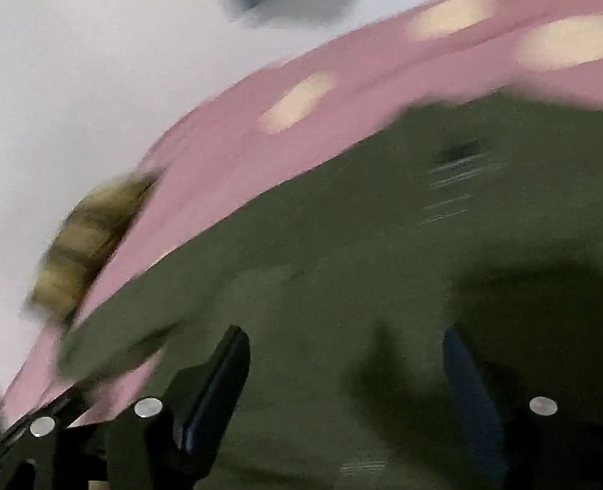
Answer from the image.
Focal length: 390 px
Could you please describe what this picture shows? This blurry picture shows a dark, greenish-grey garment spread out beneath a black gripper, with a yellow and brown patterned item off to the left.
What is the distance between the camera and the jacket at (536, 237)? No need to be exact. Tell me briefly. Estimated at 205 mm.
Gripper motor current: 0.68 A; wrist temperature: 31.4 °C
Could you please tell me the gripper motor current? The gripper motor current is 0.68 A.
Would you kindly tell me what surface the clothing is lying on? It is lying on a pink cover with pale cream spots.
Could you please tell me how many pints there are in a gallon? Eight pints
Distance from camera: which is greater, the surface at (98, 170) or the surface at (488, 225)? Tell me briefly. The surface at (98, 170) is further away.
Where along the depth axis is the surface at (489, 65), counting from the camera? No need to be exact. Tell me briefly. Approximately 338 mm.
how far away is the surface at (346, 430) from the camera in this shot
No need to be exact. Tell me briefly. I'd say 214 mm.
